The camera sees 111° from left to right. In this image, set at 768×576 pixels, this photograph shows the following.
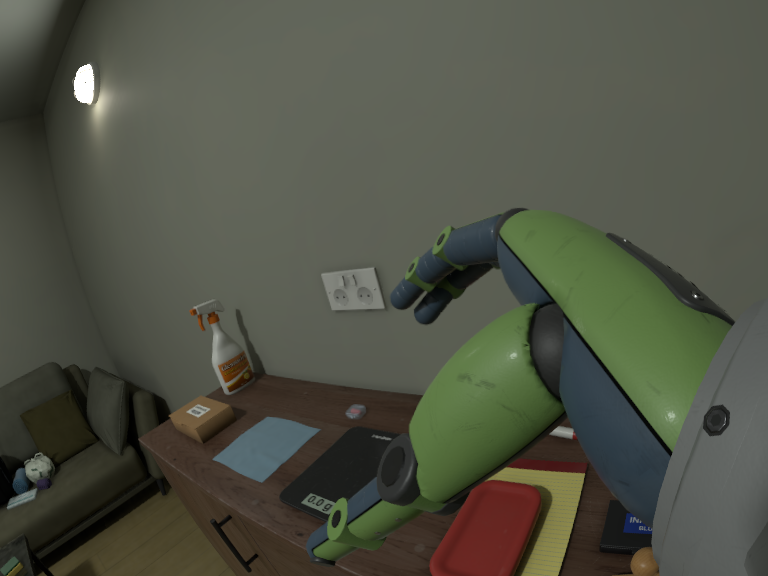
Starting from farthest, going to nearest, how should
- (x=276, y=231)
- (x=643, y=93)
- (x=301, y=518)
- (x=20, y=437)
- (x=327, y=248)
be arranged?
(x=20, y=437), (x=276, y=231), (x=327, y=248), (x=301, y=518), (x=643, y=93)

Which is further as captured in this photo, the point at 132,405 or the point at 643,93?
the point at 132,405

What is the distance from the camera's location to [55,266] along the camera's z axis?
2.134m

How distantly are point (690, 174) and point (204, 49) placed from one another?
1071mm

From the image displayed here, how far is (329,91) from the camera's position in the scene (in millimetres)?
679

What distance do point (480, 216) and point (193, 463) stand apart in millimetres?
760

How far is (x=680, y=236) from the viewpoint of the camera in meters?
0.447

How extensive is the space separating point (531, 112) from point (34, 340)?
3.056m

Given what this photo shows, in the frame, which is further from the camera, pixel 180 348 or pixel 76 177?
pixel 76 177

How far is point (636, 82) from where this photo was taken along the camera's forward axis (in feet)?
1.341

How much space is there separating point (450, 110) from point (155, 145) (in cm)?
101.0

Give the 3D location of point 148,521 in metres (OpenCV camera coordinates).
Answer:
(-1.246, 1.235, 1.592)

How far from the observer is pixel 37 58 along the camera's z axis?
1.358 metres

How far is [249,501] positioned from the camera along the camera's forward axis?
59.2 cm

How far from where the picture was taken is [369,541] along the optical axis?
0.118 m

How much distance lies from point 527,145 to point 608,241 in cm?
51.4

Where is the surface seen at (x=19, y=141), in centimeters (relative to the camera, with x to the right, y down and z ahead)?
(-259.8, -104.4, 184.7)

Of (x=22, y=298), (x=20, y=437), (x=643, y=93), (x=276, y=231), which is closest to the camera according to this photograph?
(x=643, y=93)

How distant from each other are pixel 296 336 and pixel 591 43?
88.7 centimetres

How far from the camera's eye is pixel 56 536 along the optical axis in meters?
1.246

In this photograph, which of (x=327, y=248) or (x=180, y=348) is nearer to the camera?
(x=327, y=248)

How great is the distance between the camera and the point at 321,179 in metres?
0.764

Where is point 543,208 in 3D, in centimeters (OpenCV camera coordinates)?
(23.8, -11.8, 55.2)
